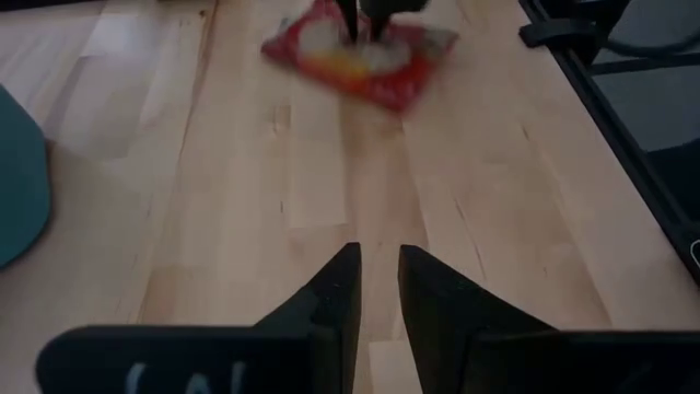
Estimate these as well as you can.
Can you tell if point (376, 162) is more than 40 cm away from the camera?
nope

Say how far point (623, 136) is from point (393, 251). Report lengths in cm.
20.0 cm

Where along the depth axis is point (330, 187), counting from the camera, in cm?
25.8 cm

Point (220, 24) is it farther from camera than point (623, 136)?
yep

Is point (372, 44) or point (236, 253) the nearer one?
point (236, 253)

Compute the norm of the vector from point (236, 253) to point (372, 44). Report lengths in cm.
22.3 cm

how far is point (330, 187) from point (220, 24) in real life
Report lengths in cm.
25.4 cm

